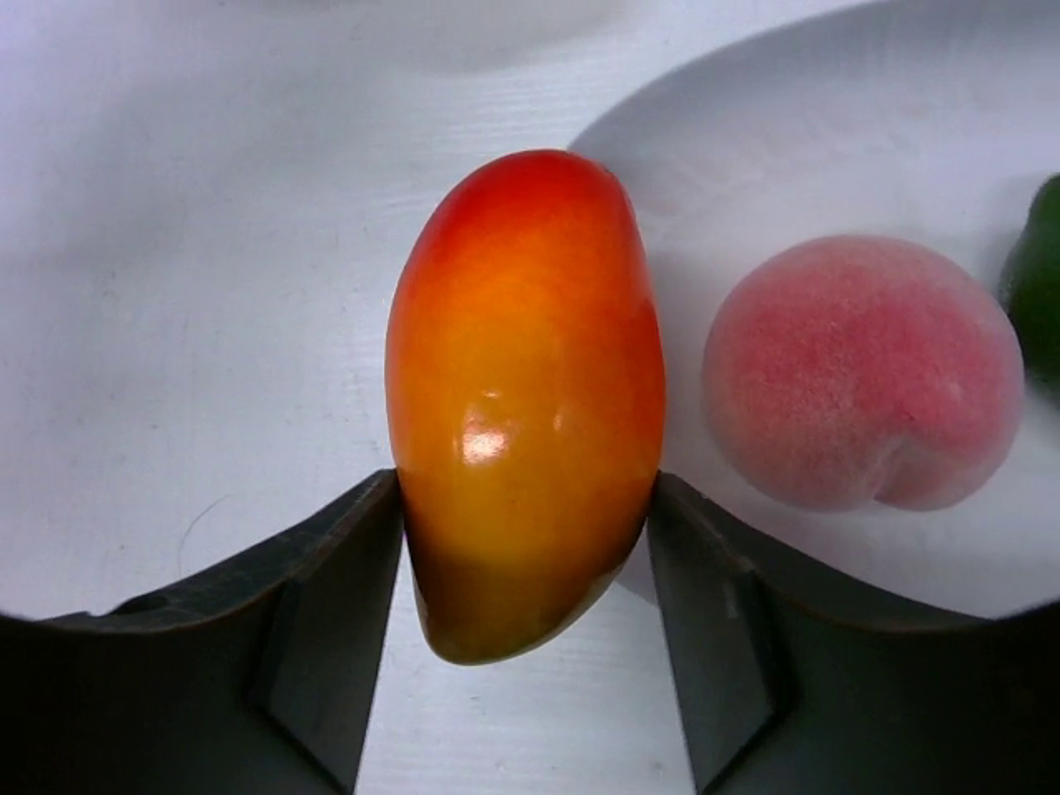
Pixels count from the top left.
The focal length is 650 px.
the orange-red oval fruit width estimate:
58 millimetres
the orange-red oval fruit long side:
101 millimetres
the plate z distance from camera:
193 millimetres
